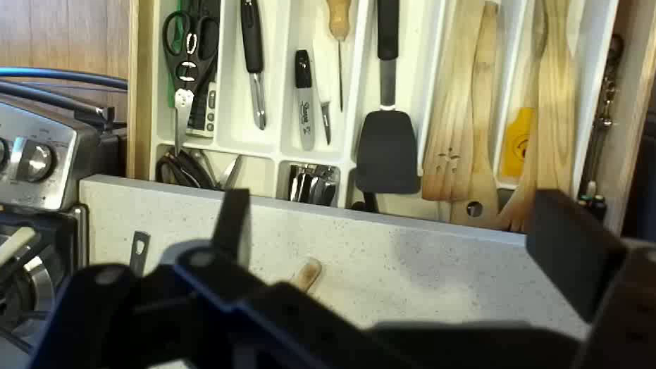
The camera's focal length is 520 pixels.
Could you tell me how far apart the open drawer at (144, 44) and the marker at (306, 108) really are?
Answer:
Around 232mm.
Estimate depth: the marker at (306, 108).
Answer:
The marker at (306, 108) sits about 706mm away.
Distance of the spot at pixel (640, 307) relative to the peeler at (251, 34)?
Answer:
The distance is about 652mm.
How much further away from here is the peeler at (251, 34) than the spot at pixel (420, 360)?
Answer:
The peeler at (251, 34) sits 597mm further back.
